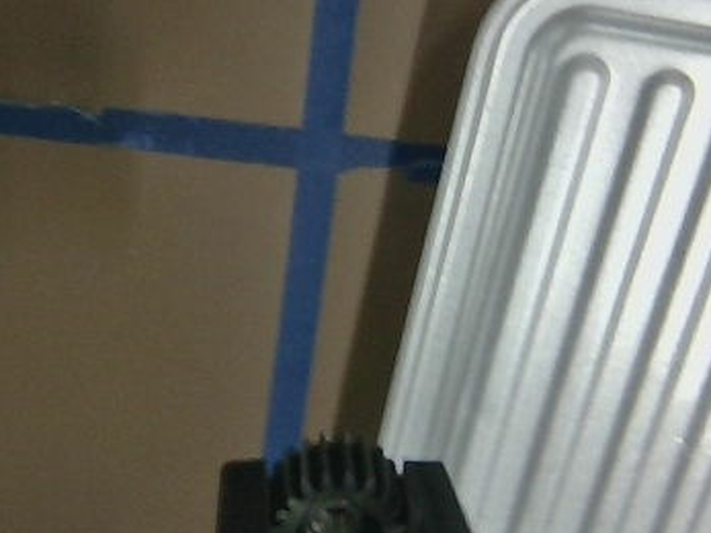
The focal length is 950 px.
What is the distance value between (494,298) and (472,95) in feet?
0.185

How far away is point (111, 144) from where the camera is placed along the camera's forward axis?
219 millimetres

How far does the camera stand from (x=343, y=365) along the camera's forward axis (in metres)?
0.250

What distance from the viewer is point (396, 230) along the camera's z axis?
0.770ft

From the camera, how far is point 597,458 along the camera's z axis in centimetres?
26.8

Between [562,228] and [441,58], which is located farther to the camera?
[562,228]

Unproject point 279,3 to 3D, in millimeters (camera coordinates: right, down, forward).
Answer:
(-17, -59, 208)

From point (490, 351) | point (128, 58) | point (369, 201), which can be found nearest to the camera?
point (128, 58)

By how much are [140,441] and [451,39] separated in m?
0.133

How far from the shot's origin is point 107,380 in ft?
0.809

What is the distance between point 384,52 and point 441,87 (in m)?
0.016

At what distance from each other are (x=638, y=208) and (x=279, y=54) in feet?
0.312

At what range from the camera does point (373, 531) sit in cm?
15.9

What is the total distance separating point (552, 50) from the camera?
21.7 cm

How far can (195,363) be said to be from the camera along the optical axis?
0.247m

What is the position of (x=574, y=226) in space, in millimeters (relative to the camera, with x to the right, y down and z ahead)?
(53, -10, 237)

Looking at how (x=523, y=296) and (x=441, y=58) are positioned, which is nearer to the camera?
(x=441, y=58)

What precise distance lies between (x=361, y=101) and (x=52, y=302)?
0.093 metres

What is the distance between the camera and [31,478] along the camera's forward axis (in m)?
0.258

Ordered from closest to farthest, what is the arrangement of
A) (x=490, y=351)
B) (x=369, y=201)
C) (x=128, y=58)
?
(x=128, y=58) < (x=369, y=201) < (x=490, y=351)

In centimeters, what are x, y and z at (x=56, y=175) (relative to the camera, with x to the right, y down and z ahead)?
(-7.2, -2.2, 22.1)

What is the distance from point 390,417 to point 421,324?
2.8cm
